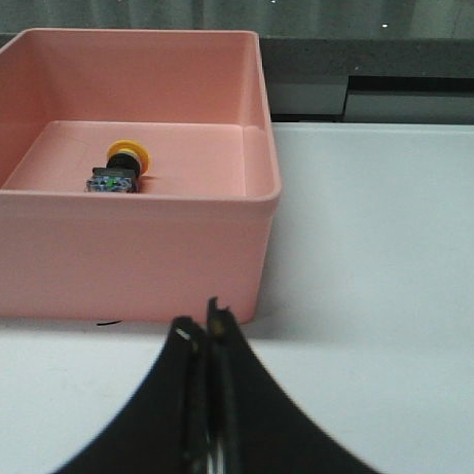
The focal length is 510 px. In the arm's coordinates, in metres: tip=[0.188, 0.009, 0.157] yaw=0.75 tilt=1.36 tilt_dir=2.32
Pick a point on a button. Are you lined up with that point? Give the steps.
Button: pixel (120, 169)
Spot straight below the gripper: below the image
Gap right in the image ≈ -0.069 m
Gap up in the image ≈ 0.299 m
Image right, in the arm's axes = (cos(yaw), sin(yaw)) = (cos(0.75), sin(0.75)) = (0.732, 0.682)
Image up, in the arm's axes = (-sin(yaw), cos(yaw)) = (-0.682, 0.732)
Move = gap right * image right + gap up * image up = -0.069 * (0.732, 0.682) + 0.299 * (-0.682, 0.732) = (-0.254, 0.172) m
New position = tip + move = (0.188, 0.009) + (-0.254, 0.172) = (-0.066, 0.181) m
Length of the move = sqrt((-0.254)^2 + 0.172^2) = 0.307 m
Lined up (within 0.02 m)? 0.307 >= 0.02, so no
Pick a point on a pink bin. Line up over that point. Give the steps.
Pink bin: pixel (74, 250)
Spot straight below the gripper: below the image
Gap right in the image ≈ -0.074 m
Gap up in the image ≈ 0.152 m
Image right, in the arm's axes = (cos(yaw), sin(yaw)) = (cos(0.75), sin(0.75)) = (0.732, 0.682)
Image up, in the arm's axes = (-sin(yaw), cos(yaw)) = (-0.682, 0.732)
Move = gap right * image right + gap up * image up = -0.074 * (0.732, 0.682) + 0.152 * (-0.682, 0.732) = (-0.158, 0.061) m
New position = tip + move = (0.188, 0.009) + (-0.158, 0.061) = (0.030, 0.070) m
Length of the move = sqrt((-0.158)^2 + 0.061^2) = 0.169 m
Lined up already (within 0.02 m)? 0.169 >= 0.02, so no
